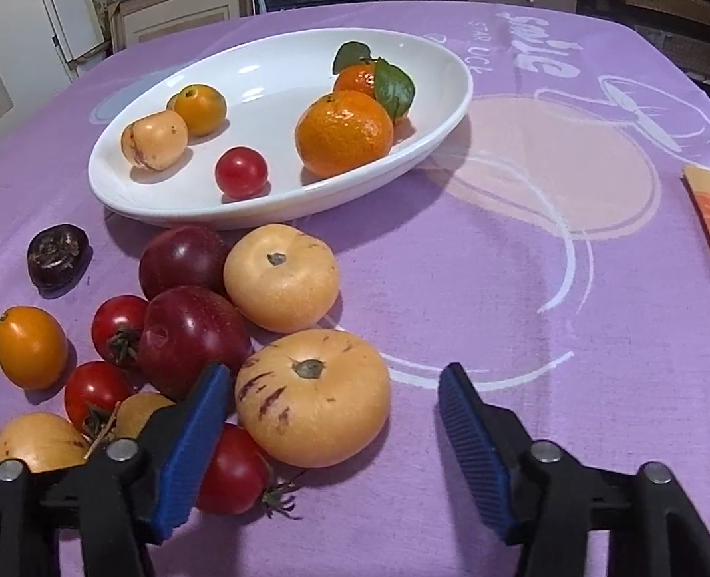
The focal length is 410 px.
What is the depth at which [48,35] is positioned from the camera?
94.5 centimetres

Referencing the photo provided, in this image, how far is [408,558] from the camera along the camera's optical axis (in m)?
0.10

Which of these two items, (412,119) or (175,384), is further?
(412,119)

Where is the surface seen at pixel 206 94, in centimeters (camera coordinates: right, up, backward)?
(-9.9, 13.0, -23.9)

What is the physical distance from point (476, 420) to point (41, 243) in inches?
9.60

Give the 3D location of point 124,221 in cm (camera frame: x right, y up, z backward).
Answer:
(-14.4, 4.1, -22.5)

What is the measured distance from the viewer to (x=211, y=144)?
0.25m

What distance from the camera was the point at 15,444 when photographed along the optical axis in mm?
96

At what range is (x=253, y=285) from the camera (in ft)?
0.47

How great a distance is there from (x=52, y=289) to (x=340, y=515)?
199 mm

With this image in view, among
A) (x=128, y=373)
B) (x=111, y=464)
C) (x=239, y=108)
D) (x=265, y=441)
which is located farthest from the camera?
(x=239, y=108)

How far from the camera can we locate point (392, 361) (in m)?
0.15

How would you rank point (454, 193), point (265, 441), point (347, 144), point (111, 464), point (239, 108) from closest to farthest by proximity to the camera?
point (111, 464) < point (265, 441) < point (347, 144) < point (454, 193) < point (239, 108)

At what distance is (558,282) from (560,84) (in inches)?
8.87

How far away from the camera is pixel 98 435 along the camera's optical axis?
113mm

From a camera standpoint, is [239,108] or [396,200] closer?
[396,200]

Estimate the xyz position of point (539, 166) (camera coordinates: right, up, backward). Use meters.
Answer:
(0.107, 0.069, -0.212)

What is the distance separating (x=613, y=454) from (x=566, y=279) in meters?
0.08

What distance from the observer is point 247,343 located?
0.14 m

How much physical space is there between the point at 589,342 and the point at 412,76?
0.22 metres

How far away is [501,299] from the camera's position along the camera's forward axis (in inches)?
6.27

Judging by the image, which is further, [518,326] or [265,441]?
[518,326]

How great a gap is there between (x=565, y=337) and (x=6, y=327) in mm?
234
